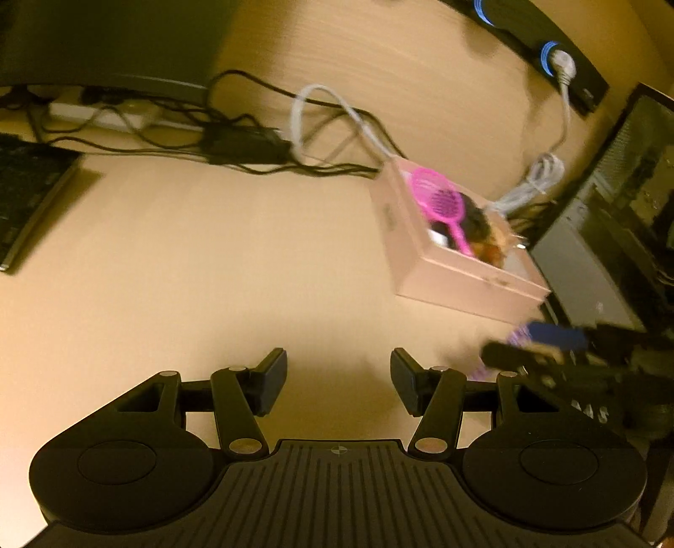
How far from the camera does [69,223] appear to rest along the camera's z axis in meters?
0.196

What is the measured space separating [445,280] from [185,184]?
0.919 feet

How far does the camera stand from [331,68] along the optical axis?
34.9 cm

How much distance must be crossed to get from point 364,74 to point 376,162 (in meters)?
0.138

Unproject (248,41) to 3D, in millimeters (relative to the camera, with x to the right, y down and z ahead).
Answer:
(-115, -302, 310)

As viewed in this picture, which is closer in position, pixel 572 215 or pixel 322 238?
pixel 322 238

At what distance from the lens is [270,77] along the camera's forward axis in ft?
1.148

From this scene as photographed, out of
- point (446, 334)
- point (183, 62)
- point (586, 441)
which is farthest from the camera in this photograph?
point (446, 334)

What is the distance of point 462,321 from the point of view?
32.1 cm

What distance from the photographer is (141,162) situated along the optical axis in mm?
287

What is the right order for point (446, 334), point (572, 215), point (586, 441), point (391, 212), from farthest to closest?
point (572, 215), point (391, 212), point (446, 334), point (586, 441)

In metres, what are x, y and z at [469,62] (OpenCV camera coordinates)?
(0.181, -0.297, 0.336)

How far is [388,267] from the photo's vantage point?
0.329 metres

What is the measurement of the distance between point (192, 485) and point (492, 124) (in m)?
0.521

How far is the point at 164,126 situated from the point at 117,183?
0.493ft

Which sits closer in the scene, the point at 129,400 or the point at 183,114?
the point at 129,400

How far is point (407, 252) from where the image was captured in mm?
296

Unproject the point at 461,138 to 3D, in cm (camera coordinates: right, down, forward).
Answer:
(18.7, -21.1, 42.2)

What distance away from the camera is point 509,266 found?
39.5 cm

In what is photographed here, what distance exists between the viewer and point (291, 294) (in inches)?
9.98

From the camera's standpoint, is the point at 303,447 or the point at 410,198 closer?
the point at 303,447

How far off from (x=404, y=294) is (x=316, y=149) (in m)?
0.254

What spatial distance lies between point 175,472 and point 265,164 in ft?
1.240
